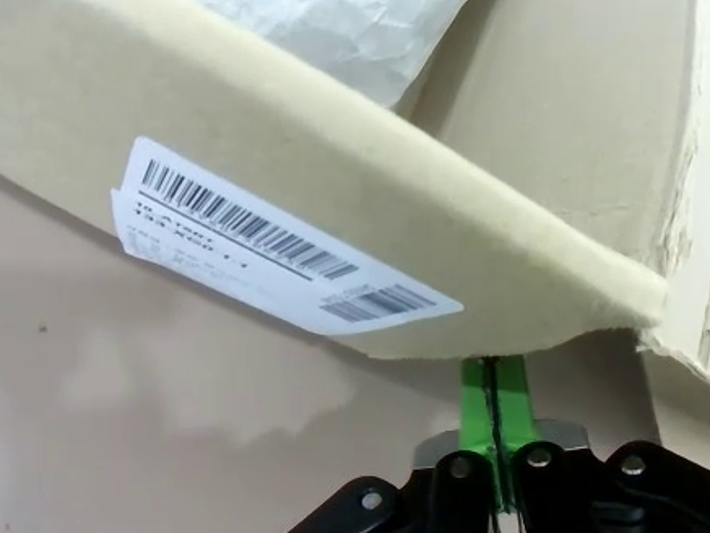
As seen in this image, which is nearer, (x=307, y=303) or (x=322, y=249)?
(x=322, y=249)

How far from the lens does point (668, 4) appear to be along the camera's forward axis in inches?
3.70

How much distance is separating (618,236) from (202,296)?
117mm

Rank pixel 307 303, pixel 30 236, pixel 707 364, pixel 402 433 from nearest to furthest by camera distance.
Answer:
pixel 307 303 < pixel 30 236 < pixel 402 433 < pixel 707 364

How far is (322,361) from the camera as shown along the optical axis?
0.176m

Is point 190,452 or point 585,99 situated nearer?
point 585,99

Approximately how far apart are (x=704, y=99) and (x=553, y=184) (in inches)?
1.29

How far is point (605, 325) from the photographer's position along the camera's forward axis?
0.241 ft

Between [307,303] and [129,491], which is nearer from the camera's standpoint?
[307,303]

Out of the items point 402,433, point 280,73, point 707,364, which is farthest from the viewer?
point 707,364

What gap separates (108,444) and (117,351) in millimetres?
26

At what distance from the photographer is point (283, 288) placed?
10.1 centimetres

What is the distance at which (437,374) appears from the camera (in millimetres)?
191

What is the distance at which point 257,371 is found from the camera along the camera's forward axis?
0.549ft

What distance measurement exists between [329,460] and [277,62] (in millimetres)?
143

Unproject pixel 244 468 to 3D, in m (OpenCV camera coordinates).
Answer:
(-0.033, 0.058, 0.162)

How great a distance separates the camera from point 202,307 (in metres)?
0.164

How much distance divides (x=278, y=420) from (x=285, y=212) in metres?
0.110

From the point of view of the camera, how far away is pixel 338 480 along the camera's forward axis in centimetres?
17.3

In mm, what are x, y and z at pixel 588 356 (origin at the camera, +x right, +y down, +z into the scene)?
(92, 36, 219)

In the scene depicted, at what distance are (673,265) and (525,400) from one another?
0.206ft

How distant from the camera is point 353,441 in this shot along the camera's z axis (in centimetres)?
17.7

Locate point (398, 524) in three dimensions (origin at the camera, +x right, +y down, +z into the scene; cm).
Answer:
(0.7, 4.7, 10.1)
